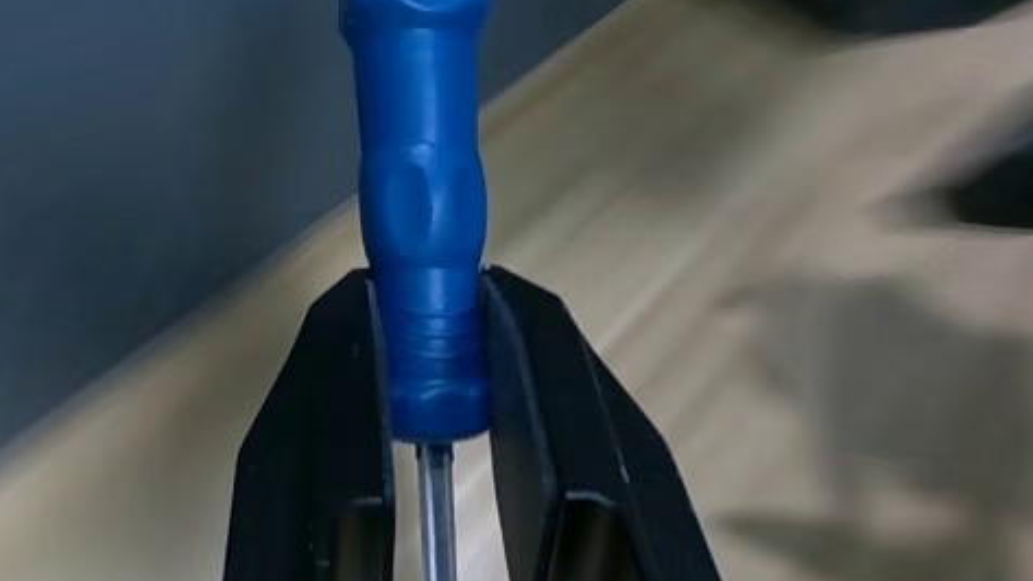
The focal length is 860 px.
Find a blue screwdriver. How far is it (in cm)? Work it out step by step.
Position in the image: (416, 1)
Endpoints: (361, 208), (485, 208)
Apparent size = 485 - 361 = 124 px
Real size ≈ 1.8 cm
Depth = focal length · real size / apparent size = 860 · 1.8 / 124 = 12.5 cm
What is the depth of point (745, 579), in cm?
23.0
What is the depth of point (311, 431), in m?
0.09
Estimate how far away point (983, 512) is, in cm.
24.6
